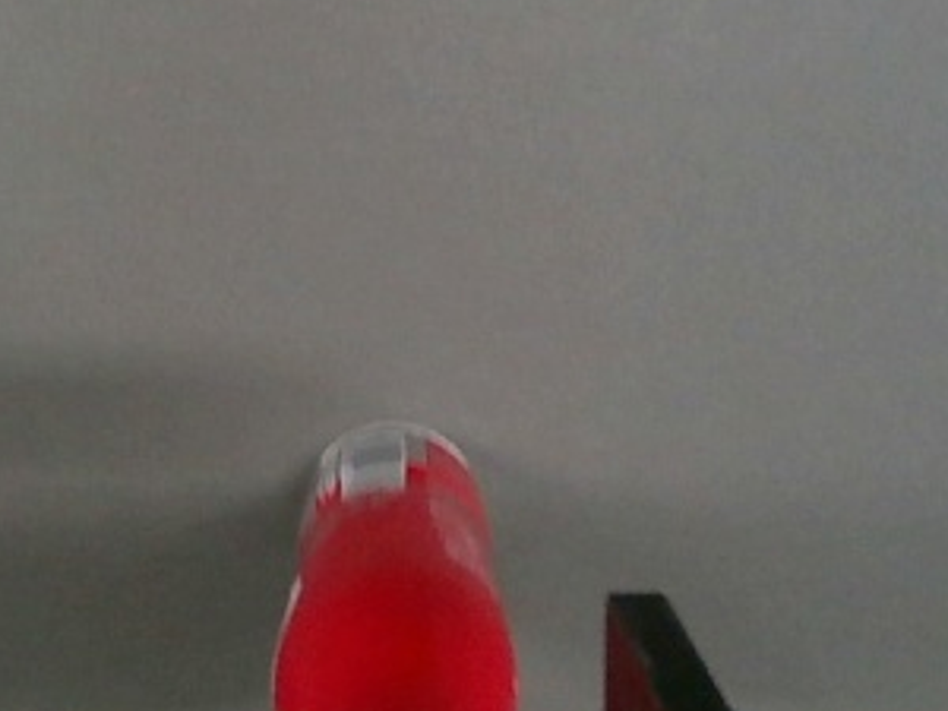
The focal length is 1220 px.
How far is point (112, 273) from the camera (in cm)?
35.8
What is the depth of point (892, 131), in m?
0.347
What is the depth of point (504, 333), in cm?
35.7
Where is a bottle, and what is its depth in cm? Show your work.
Pixel: (396, 684)
Edges: (273, 692), (513, 692)
Size in pixels = 513 - 273 = 240 px
Physical size ≈ 4.7 cm
Depth = focal length × physical size / size in pixels = 1220 × 4.7 / 240 = 23.9 cm
